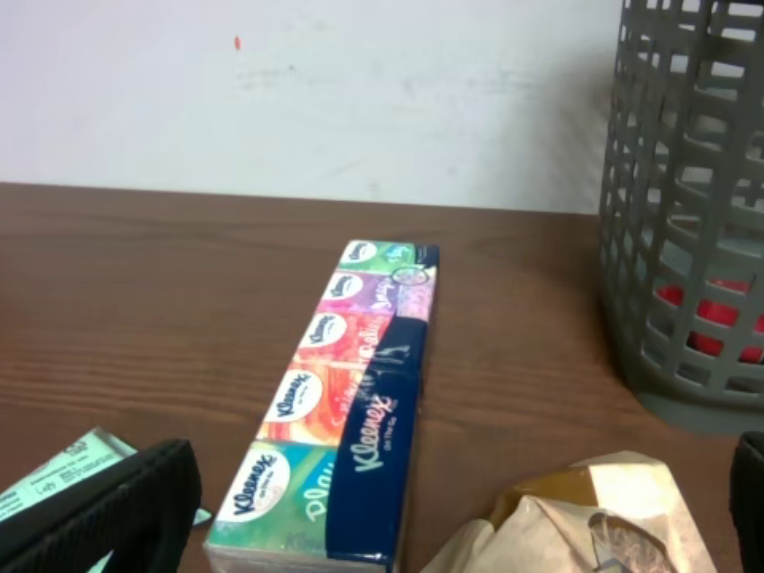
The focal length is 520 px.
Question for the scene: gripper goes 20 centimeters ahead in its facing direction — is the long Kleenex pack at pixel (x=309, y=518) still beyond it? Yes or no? no
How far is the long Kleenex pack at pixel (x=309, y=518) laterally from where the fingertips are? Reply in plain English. My estimate is 5.4 centimeters left.
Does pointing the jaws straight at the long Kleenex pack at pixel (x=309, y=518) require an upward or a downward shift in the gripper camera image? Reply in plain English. That's a move down.
